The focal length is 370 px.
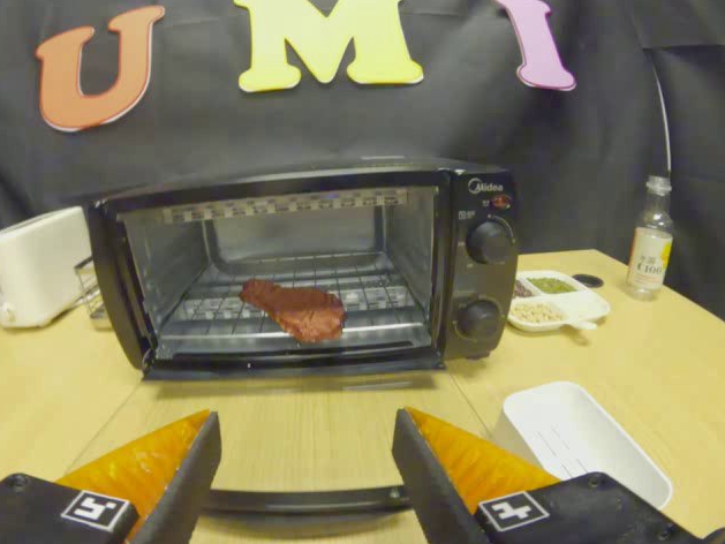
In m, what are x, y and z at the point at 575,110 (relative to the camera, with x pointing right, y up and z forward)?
(0.496, 0.407, 0.649)

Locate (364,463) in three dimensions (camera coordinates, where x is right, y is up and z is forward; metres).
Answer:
(0.006, -0.151, 0.224)

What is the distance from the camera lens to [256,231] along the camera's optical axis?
0.47m

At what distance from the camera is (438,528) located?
79 millimetres

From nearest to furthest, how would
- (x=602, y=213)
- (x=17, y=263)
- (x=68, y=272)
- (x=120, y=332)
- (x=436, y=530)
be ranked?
(x=436, y=530)
(x=120, y=332)
(x=17, y=263)
(x=68, y=272)
(x=602, y=213)

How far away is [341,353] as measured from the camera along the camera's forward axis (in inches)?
11.87

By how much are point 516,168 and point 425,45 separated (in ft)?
1.11

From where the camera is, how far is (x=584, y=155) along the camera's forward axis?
69.0 centimetres

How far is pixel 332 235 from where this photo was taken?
484 mm

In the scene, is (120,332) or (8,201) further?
(8,201)

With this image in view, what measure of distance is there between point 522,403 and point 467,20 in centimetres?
79.5

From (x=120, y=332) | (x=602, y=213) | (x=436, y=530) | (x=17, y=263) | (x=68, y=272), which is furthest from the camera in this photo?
(x=602, y=213)

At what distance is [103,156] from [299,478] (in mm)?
700

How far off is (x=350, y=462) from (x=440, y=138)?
62.7cm

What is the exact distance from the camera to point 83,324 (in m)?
0.39

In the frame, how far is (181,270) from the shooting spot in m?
0.36

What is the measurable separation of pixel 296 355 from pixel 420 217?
172 mm

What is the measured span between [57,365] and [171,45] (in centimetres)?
66.8

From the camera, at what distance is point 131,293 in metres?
0.26

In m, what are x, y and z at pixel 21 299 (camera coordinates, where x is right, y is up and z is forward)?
(-0.465, -0.045, 0.346)

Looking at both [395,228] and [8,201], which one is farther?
[8,201]

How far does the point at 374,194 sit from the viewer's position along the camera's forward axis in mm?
263

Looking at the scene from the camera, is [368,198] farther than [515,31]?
No
